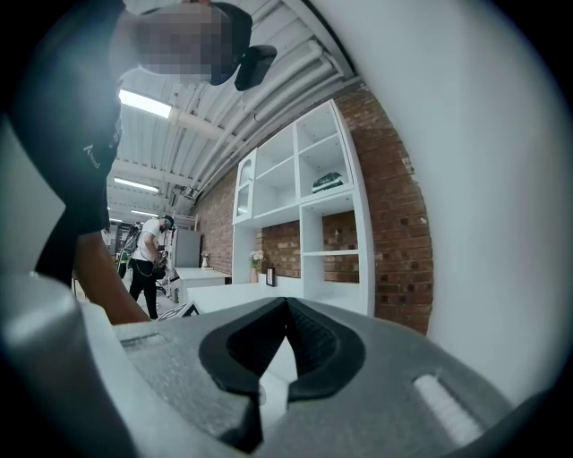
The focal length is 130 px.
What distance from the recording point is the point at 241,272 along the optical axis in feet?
3.726

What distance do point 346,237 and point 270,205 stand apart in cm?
65.0

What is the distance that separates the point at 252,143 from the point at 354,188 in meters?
1.795

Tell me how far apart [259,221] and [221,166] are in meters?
1.736

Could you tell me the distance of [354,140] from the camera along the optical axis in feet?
2.779

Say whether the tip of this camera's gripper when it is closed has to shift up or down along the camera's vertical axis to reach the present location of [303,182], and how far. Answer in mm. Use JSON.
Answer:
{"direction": "up", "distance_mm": 313}

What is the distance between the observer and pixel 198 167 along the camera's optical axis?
265.1cm

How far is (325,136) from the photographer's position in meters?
0.932

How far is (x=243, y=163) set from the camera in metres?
1.213

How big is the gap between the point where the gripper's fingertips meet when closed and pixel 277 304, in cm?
1.1

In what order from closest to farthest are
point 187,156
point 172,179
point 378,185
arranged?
point 378,185 < point 187,156 < point 172,179

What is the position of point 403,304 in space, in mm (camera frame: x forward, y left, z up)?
(531, -624, -413)

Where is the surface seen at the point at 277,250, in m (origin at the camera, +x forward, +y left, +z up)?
(1.214, 0.087, -0.204)

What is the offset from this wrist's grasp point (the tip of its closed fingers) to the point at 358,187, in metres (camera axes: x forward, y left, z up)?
(0.401, -0.303, 0.219)

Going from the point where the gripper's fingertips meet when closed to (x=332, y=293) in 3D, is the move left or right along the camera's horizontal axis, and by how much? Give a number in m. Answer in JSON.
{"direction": "right", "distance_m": 0.269}

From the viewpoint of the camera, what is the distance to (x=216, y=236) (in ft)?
7.303

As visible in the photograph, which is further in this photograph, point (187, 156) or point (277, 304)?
point (187, 156)

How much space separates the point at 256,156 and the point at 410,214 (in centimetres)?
119.0

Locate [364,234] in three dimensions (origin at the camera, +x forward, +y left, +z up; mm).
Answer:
(465, -292, -27)

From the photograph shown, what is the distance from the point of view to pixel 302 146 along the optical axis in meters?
0.818

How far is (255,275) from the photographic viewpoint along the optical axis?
47.04 inches

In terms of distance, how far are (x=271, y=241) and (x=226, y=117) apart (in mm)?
1980

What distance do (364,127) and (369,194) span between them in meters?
0.558

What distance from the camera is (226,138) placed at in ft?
5.157

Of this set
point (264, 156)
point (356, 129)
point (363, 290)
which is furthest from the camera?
point (264, 156)

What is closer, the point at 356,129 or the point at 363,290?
the point at 363,290
